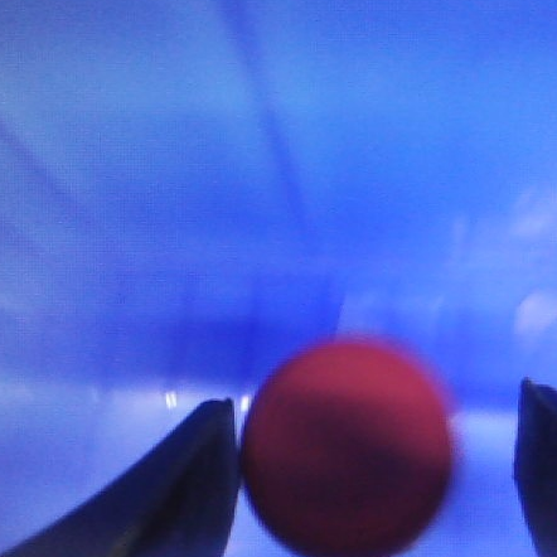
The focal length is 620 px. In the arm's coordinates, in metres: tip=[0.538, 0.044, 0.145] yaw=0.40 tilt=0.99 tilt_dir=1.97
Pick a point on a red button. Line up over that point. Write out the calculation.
Red button: at (347, 451)
Going straight down, the gripper lands at: (380, 439)
Offset right in the picture ≈ -0.006 m
Offset up in the picture ≈ -0.005 m
Picture right, in the arm's axes = (cos(yaw), sin(yaw)) = (cos(0.40), sin(0.40)) = (0.921, 0.389)
Picture up, in the arm's axes = (-sin(yaw), cos(yaw)) = (-0.389, 0.921)
Move = offset right × picture right + offset up × picture up = -0.006 × (0.921, 0.389) + (-0.005) × (-0.389, 0.921) = (-0.004, -0.007) m
Target = tip + move = (0.538, 0.044) + (-0.004, -0.007) = (0.534, 0.037) m
Distance to move = √((-0.004)² + (-0.007)²) = 0.008 m
Lined up before the move (within 0.02 m)? 0.008 < 0.02, so yes
